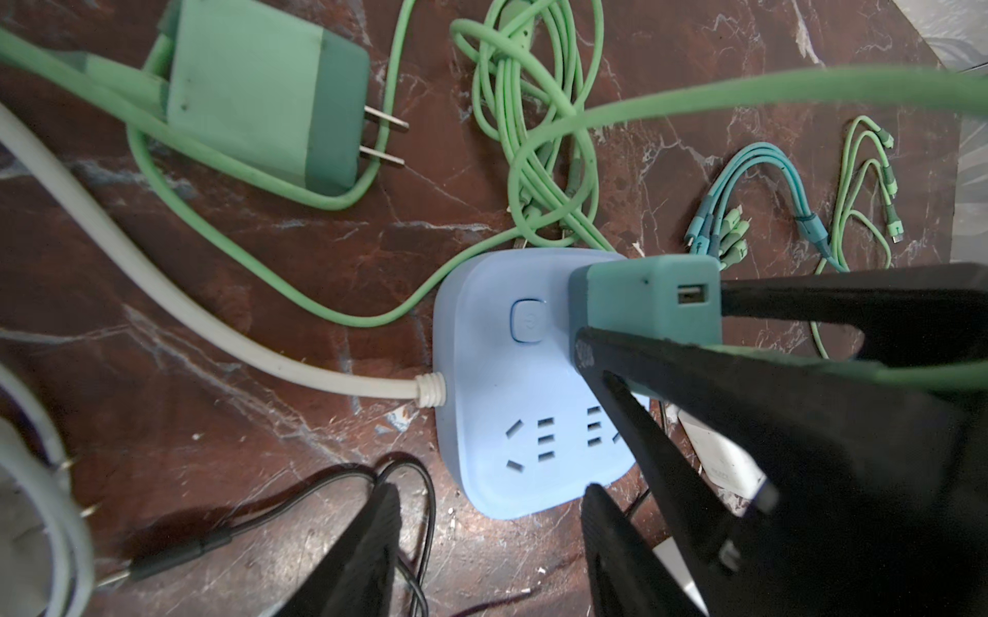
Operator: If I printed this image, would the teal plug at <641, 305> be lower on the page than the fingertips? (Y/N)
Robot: N.
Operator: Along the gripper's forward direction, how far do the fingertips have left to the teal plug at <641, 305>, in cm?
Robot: In the pointing direction, the distance still to close between the jaws and the teal plug at <641, 305> is 3.2 centimetres.
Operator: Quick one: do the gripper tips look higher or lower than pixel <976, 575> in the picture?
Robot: In the picture, the gripper tips appear higher than pixel <976, 575>.
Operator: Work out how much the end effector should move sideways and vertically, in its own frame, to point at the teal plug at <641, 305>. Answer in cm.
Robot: Aligning the claw with the teal plug at <641, 305> in the gripper frame takes 4.7 centimetres right and 4.1 centimetres up.
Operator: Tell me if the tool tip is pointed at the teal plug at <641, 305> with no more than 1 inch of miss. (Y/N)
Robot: N
